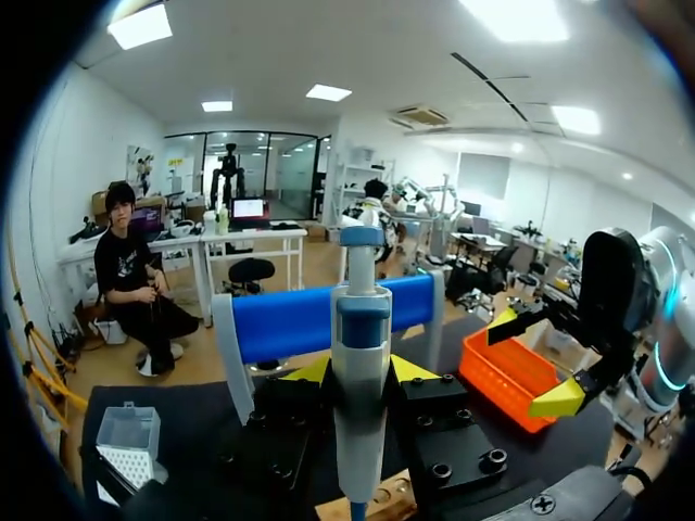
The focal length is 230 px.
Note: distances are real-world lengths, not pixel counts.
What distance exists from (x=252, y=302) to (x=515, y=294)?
3609 mm

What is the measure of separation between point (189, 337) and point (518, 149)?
5.647m

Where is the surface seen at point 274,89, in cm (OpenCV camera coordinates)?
(-131.2, -285.8, 258.1)

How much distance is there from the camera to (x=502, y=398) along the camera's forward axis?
0.365 m

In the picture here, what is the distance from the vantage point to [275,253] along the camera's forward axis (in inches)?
65.70

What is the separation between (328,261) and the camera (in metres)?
3.329

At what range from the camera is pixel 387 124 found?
14.174 ft

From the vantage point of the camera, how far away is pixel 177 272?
2295mm

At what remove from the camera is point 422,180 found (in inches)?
210.52

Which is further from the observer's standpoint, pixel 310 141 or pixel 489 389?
pixel 310 141

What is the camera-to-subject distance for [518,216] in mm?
4181

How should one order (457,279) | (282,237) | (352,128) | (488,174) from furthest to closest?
(488,174)
(352,128)
(457,279)
(282,237)

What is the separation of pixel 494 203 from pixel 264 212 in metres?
5.170

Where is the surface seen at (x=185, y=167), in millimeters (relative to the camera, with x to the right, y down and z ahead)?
(-3969, -2400, 3774)

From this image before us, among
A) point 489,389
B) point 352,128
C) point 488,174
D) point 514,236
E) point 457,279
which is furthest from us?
point 488,174

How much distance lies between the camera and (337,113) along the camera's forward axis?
390.0 centimetres

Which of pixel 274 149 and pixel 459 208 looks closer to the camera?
pixel 459 208

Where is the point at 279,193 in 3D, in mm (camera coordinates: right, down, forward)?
(-1959, -1959, 5297)

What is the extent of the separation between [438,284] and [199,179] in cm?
574.6

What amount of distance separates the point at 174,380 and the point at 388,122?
5.360 m

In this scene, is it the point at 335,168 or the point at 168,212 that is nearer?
the point at 168,212

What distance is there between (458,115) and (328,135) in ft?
9.759

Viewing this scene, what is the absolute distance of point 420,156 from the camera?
511.3 cm
